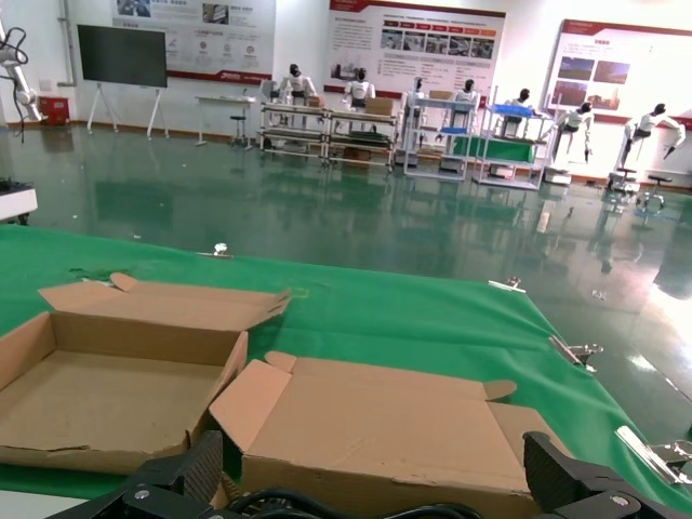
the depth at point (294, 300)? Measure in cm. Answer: I'd estimate 70.4 cm.
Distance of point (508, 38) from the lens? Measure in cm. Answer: Depth: 556.0 cm.
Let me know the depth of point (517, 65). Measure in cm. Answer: Somewhere near 564.3 cm.
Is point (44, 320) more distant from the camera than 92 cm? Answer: no
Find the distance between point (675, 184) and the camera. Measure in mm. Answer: I'd say 5909 mm.
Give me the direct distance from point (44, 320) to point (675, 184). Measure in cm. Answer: roughly 744.6 cm
